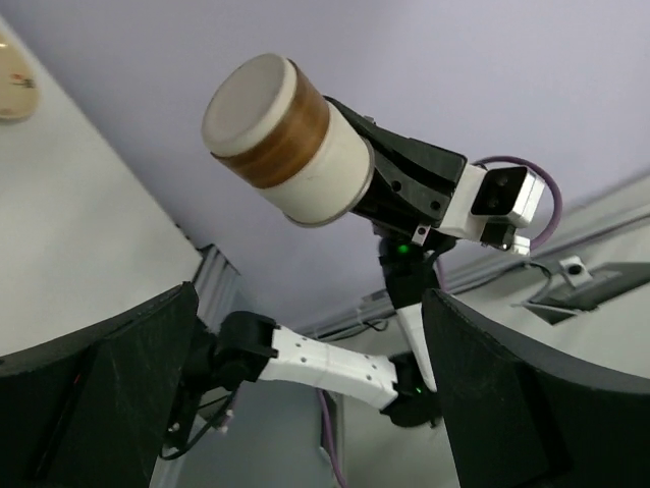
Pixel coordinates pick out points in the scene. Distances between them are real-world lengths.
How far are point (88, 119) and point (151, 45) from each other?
15.1 centimetres

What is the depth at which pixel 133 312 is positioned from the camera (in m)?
0.112

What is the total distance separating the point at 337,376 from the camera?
52.6 cm

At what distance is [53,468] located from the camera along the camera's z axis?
73 millimetres

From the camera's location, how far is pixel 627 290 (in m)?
0.642

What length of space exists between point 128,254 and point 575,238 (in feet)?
2.623

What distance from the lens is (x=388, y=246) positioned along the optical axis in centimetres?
44.4

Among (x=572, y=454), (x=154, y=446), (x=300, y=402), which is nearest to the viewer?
(x=572, y=454)

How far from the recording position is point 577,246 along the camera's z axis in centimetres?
77.9

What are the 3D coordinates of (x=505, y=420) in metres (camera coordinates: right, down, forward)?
(0.037, 0.036, 0.080)

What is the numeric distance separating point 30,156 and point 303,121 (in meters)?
0.450

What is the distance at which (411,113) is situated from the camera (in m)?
0.663

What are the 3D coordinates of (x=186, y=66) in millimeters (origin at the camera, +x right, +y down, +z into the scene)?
(-215, -275, 616)

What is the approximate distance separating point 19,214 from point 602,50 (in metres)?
0.844

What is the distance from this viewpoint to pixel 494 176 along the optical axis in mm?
309

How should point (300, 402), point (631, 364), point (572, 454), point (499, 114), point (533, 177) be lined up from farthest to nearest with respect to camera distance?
point (631, 364), point (300, 402), point (499, 114), point (533, 177), point (572, 454)

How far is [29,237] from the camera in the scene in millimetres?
443

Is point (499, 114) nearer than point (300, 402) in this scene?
Yes

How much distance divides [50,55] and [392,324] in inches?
30.45

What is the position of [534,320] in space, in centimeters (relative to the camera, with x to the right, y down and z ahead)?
(53.1, 19.4, 100.4)

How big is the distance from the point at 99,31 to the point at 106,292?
392 mm

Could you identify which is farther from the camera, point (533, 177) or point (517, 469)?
point (533, 177)

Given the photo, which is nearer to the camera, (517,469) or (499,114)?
(517,469)
